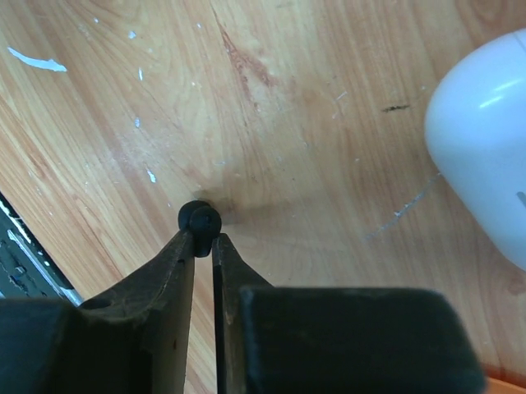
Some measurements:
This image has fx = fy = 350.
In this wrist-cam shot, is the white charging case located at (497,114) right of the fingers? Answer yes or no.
Yes.

